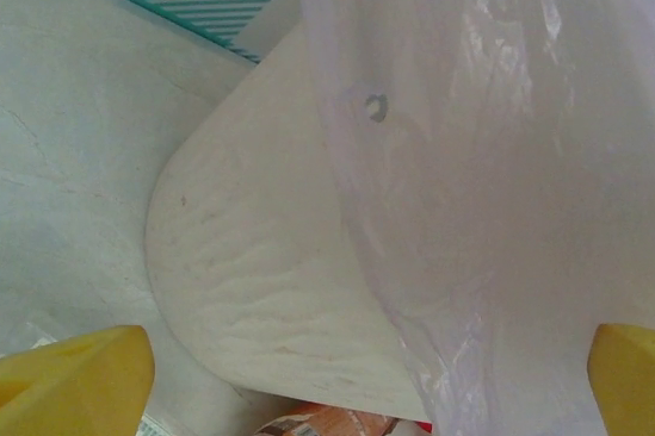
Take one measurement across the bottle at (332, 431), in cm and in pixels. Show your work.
True span ≈ 8.9 cm
Endpoints: (259, 431), (390, 431)
Span in the image = 390 − 259 = 131 px
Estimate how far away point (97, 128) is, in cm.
30.3
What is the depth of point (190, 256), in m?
0.247
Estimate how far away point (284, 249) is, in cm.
18.1
